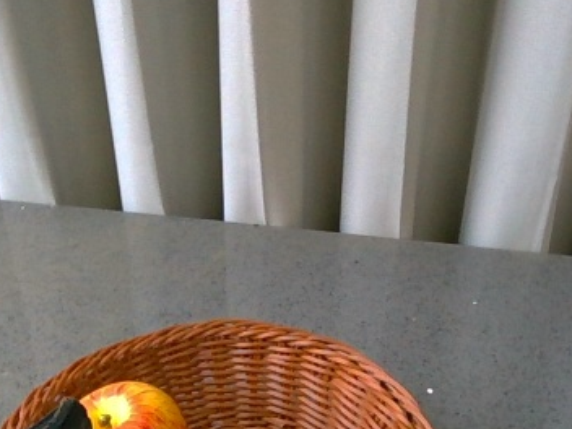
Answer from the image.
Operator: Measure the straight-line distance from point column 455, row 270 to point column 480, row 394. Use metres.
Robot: 0.185 metres
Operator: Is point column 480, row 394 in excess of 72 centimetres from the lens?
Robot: no
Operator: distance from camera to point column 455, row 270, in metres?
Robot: 0.633 metres
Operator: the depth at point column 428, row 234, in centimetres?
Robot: 70.0 centimetres
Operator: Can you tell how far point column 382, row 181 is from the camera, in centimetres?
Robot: 65.5 centimetres
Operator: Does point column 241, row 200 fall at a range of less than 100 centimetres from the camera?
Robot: yes
